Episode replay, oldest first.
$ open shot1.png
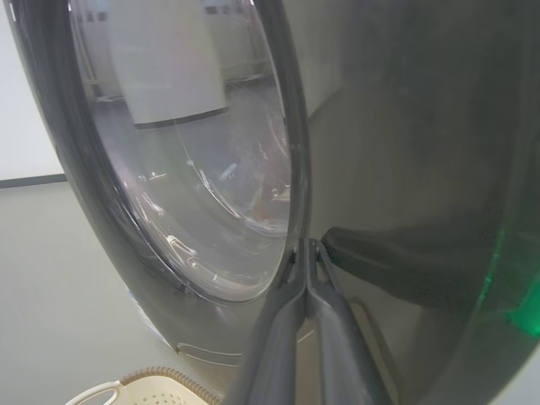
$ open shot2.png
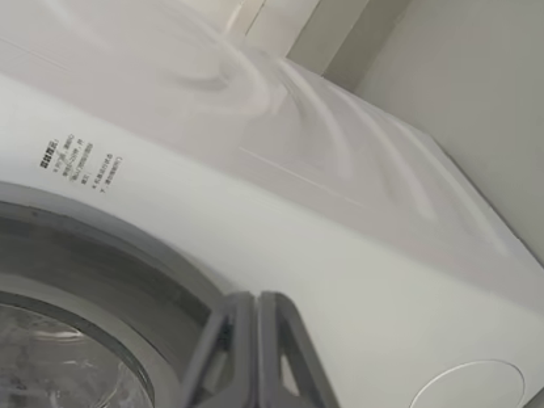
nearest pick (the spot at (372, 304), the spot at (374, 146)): the spot at (372, 304)
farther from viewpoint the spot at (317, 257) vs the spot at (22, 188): the spot at (317, 257)
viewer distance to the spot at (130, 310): 43 cm
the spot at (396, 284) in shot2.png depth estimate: 48 cm
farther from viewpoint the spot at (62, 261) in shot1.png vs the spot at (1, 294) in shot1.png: the spot at (62, 261) in shot1.png
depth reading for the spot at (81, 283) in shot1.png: 78 cm
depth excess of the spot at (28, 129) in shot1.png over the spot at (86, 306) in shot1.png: 77 cm
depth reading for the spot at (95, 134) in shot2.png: 39 cm
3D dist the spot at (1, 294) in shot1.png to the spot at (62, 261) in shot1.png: 16 cm
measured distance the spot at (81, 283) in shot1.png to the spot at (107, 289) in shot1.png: 9 cm
